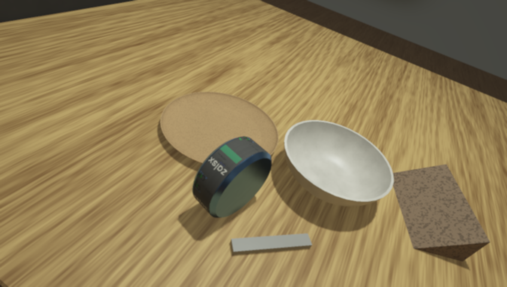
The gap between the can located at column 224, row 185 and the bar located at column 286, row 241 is 23mm.
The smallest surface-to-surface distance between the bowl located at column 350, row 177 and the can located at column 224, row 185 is 30mm.
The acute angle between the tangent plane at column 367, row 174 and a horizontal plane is 50 deg.
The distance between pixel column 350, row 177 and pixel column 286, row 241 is 154mm.
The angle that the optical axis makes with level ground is 39 deg.
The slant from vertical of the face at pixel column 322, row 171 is 90 deg.
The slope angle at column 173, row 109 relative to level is 26 deg.
